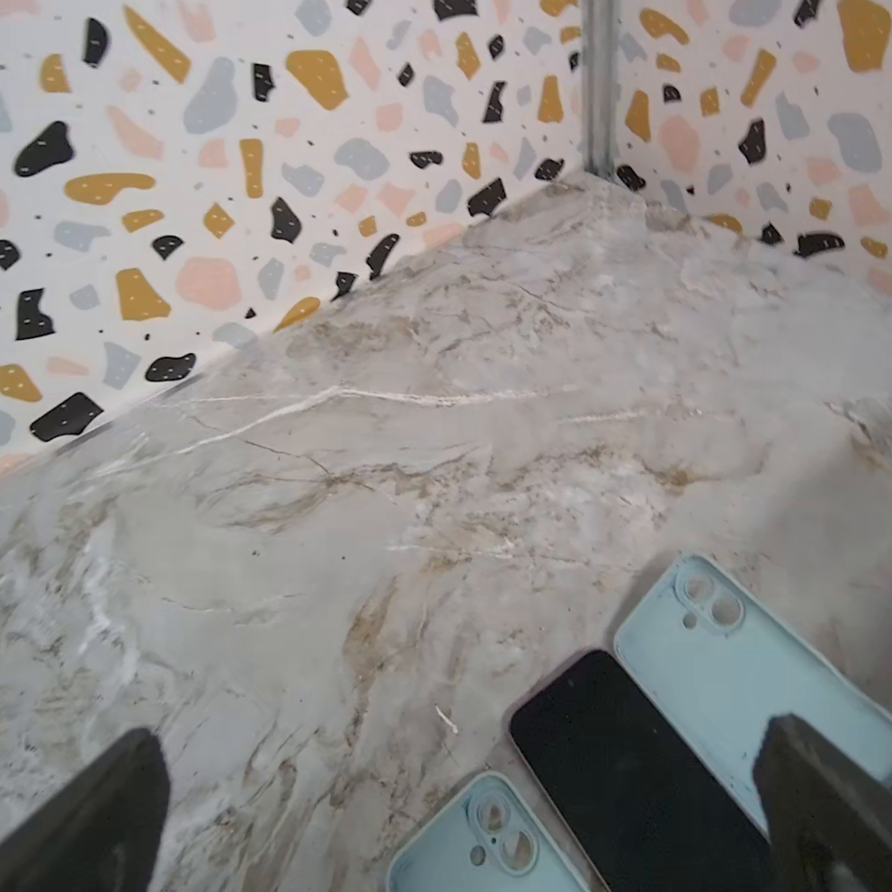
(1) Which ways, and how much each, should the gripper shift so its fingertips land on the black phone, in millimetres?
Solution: right 87; down 199; forward 136
